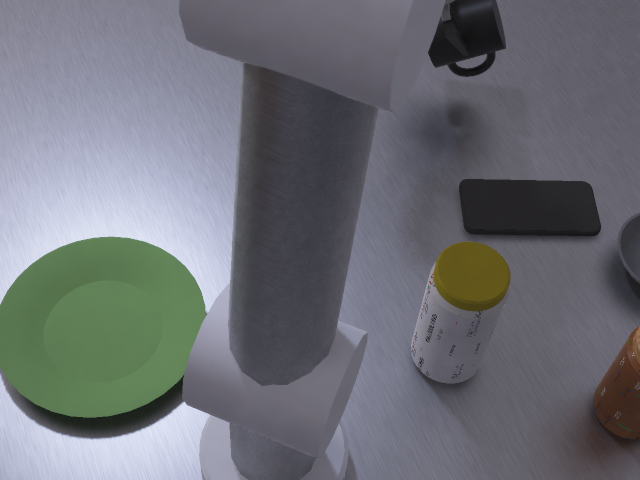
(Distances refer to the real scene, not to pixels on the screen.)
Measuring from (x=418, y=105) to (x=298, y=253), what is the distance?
1.997ft

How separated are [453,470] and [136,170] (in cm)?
47.2

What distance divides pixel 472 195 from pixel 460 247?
226 millimetres

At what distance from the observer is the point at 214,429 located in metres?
0.853

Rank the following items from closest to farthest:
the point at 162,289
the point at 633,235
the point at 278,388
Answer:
the point at 278,388 < the point at 162,289 < the point at 633,235

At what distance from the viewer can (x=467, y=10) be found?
3.447 feet

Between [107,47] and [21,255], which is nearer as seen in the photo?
[21,255]

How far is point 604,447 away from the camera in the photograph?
35.48 inches

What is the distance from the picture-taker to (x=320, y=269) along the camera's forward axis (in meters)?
0.590

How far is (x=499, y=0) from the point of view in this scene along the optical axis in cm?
126.0

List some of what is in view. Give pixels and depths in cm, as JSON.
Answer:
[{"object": "plate", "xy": [99, 326], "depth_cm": 94.2}, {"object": "jar", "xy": [460, 311], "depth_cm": 82.5}]

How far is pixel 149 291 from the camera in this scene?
0.967 metres

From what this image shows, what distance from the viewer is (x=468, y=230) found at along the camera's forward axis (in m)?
1.033

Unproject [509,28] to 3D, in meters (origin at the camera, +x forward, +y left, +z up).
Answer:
(1.230, -0.243, 0.271)

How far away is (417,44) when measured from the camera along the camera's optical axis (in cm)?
47.5

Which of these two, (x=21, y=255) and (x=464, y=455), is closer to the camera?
(x=464, y=455)

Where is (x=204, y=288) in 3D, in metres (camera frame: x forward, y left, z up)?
(0.979, 0.118, -0.049)

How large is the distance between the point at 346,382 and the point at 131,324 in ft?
1.035
